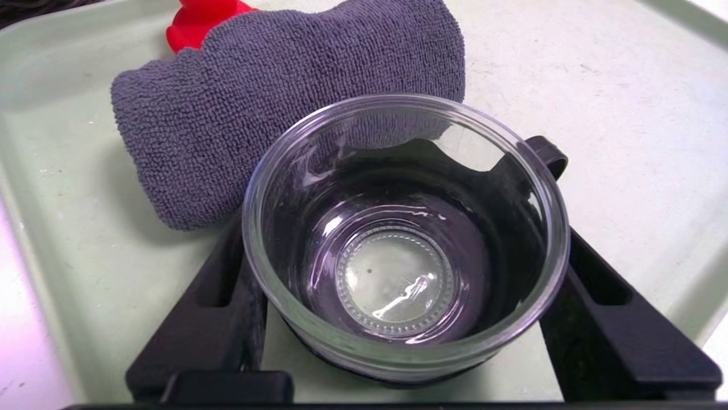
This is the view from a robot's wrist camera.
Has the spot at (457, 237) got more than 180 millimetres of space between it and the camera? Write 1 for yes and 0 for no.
0
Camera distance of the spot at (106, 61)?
approximately 16.9 centimetres
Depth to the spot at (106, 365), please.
approximately 10.5 centimetres
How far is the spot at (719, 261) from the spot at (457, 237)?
approximately 11.9 centimetres
